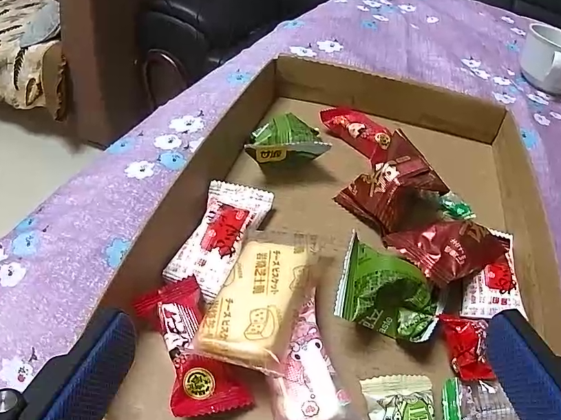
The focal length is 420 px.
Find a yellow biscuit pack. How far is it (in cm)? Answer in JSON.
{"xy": [252, 305], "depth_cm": 17.7}
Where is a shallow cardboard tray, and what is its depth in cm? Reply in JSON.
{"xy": [497, 119], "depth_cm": 32.7}
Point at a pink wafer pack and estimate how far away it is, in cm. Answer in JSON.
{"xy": [314, 401], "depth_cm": 15.2}
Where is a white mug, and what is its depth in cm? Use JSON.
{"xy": [552, 58], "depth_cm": 40.7}
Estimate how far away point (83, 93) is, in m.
1.287
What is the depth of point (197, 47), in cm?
122.7
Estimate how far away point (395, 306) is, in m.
0.189
